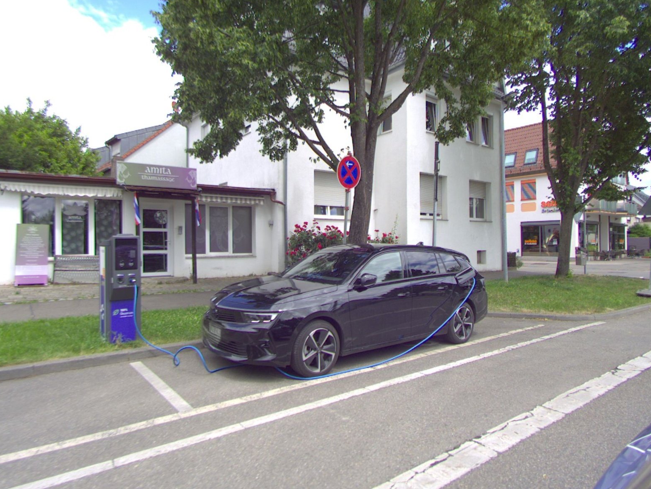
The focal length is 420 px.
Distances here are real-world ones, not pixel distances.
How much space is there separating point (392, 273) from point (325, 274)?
1.07 meters

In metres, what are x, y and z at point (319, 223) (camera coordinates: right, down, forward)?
(-0.24, -0.73, 15.01)

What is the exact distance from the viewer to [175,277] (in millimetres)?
11742

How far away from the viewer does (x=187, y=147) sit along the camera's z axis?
7902 mm

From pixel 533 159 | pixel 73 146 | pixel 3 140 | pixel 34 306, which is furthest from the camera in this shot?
pixel 533 159

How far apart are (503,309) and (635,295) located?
5.27 meters

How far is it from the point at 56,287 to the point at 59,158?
1142 cm

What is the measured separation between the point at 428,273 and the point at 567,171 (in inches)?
585

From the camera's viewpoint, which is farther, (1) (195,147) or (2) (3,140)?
(2) (3,140)

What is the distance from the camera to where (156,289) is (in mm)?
9896

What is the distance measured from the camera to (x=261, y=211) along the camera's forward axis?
46.2ft

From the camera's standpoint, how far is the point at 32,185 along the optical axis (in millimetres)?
10052

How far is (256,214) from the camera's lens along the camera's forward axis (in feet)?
46.0

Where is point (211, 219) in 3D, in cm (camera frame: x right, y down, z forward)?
(-367, -78, 1329)

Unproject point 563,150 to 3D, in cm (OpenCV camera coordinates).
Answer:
(890, -337, 1598)

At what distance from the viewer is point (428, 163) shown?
1597 centimetres

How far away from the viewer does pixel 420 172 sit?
52.1 ft

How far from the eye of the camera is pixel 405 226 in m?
15.5

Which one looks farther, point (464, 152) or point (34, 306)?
point (464, 152)

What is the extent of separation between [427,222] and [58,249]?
1223cm

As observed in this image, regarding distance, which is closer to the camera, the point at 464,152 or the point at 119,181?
the point at 119,181

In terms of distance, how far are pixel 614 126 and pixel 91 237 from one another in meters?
18.5

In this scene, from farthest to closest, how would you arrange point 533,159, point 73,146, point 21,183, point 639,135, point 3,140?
point 533,159, point 73,146, point 3,140, point 639,135, point 21,183
